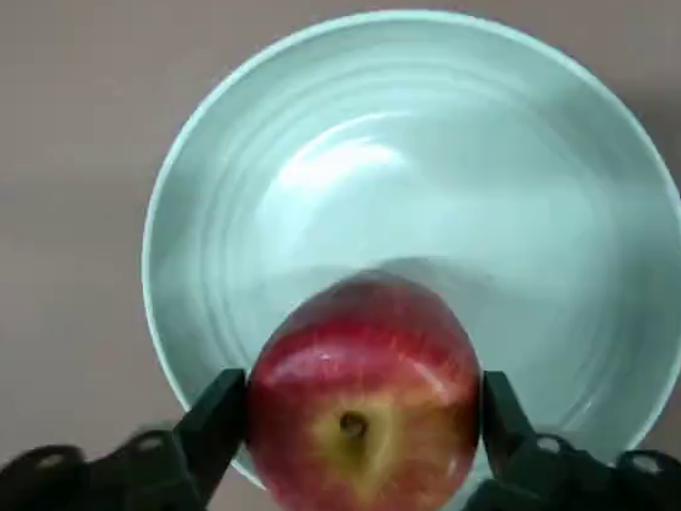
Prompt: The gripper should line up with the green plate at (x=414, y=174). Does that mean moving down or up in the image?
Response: Up.

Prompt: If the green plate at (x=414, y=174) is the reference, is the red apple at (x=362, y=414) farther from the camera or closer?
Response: Closer.

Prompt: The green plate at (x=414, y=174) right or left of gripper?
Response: Right.

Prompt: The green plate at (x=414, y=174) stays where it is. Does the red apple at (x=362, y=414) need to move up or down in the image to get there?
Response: Up.

